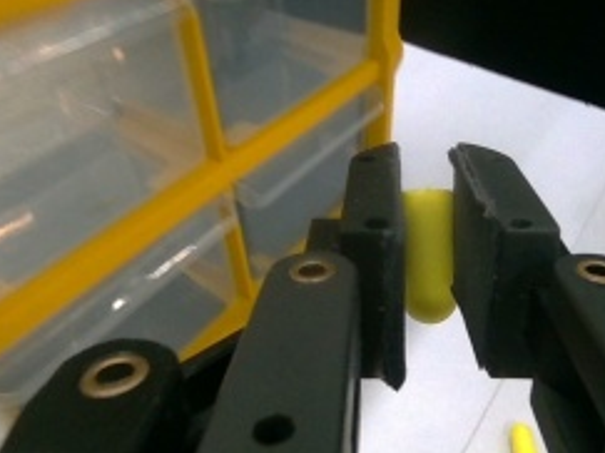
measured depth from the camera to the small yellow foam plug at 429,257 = 9.8 centimetres.
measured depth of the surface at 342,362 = 6.2 centimetres.
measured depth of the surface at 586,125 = 45.5 centimetres.
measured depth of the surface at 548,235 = 7.7 centimetres.
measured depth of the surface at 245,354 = 6.4 centimetres.
